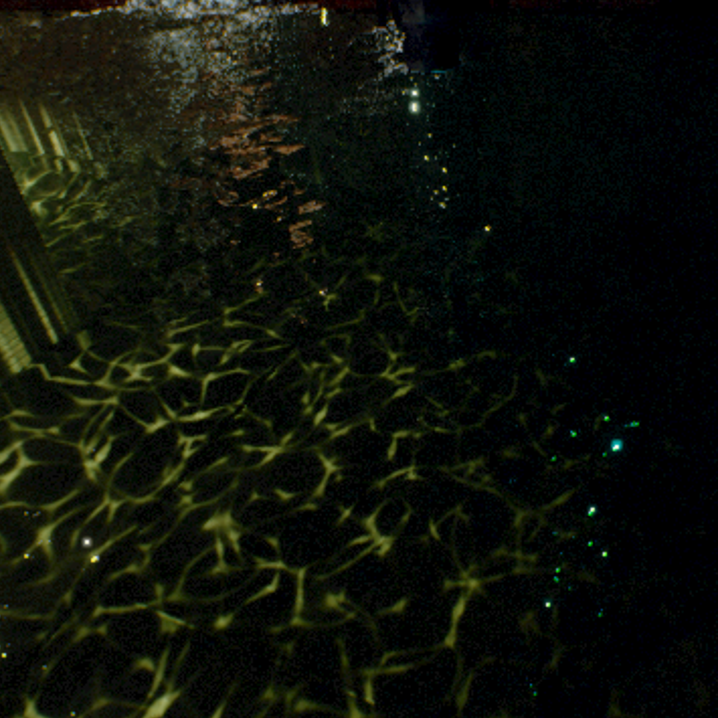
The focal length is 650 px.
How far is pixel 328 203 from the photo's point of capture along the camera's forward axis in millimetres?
11746

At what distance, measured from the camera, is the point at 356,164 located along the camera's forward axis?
11216mm

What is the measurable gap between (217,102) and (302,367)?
19.2 ft

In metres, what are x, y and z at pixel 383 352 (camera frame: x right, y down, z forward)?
(0.37, -0.12, 9.50)

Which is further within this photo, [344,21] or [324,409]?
[344,21]

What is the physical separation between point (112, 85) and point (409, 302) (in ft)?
24.9

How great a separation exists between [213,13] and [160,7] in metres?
0.96

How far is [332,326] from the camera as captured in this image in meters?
10.0

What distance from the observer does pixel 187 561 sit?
725 cm

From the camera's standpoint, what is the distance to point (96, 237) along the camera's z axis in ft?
42.4

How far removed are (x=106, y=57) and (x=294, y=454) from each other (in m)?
8.87

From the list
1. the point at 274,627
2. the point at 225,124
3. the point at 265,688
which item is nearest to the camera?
the point at 265,688

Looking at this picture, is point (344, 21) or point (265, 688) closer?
point (265, 688)

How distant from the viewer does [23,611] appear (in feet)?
22.5

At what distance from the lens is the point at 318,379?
9241mm

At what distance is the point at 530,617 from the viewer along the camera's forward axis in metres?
6.29

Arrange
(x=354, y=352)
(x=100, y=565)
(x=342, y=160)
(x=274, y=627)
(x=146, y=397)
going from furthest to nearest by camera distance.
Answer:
(x=342, y=160)
(x=354, y=352)
(x=146, y=397)
(x=100, y=565)
(x=274, y=627)

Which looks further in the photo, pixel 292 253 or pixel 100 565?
pixel 292 253

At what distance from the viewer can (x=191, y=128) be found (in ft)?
40.6

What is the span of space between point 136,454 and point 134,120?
772 cm

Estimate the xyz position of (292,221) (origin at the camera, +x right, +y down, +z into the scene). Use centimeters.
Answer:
(-121, -256, 1181)

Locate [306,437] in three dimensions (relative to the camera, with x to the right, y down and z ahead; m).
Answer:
(-0.66, 0.97, 8.51)

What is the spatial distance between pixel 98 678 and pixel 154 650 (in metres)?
0.53
